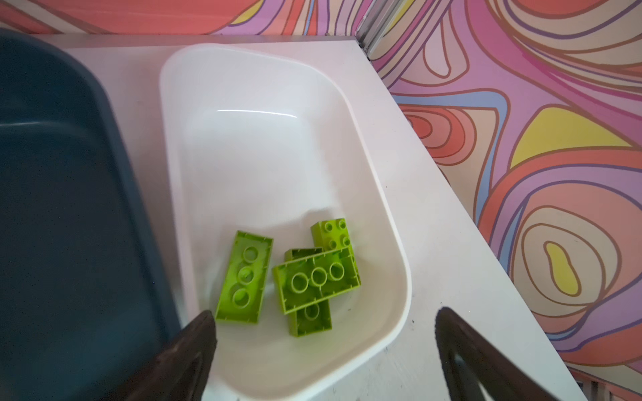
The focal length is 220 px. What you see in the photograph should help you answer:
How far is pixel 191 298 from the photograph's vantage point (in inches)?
4.59

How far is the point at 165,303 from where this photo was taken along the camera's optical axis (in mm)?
111

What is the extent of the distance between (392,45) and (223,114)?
379 mm

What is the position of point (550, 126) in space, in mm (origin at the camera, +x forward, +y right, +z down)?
(319, 324, -94)

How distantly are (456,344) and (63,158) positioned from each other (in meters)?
0.261

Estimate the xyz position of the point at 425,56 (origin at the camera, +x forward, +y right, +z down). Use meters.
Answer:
(0.408, 0.185, -0.239)

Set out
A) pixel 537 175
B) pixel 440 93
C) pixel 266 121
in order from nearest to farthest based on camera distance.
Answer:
pixel 266 121
pixel 537 175
pixel 440 93

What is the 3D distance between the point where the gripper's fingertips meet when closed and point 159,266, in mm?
88

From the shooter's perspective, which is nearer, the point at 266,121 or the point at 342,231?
the point at 342,231

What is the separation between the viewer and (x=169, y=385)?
0.224 ft

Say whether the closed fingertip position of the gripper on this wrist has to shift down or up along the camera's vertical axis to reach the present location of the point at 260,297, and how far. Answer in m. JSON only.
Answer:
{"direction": "down", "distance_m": 0.023}

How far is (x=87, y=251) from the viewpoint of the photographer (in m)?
0.150

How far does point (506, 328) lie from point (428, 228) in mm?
174

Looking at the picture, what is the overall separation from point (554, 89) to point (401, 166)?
218 millimetres

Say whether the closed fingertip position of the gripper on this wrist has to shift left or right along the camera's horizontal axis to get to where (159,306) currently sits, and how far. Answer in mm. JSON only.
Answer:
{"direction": "left", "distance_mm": 84}

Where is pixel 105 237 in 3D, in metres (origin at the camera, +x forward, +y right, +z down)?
(0.157, -0.152, 0.026)

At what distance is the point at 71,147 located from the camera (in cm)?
16.6

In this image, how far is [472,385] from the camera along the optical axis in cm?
7.8

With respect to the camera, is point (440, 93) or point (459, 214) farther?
point (440, 93)

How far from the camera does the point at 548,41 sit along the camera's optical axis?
0.292 m

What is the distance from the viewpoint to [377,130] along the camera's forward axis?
351 mm

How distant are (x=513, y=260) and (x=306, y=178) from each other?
432mm

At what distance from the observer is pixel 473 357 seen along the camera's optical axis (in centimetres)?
7.1

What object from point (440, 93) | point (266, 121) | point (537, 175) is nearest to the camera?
point (266, 121)

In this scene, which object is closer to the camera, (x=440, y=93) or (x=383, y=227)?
(x=383, y=227)

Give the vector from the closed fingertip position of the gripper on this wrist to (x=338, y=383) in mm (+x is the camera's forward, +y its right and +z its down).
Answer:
(102, 14, 102)

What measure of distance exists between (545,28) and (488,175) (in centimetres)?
20.1
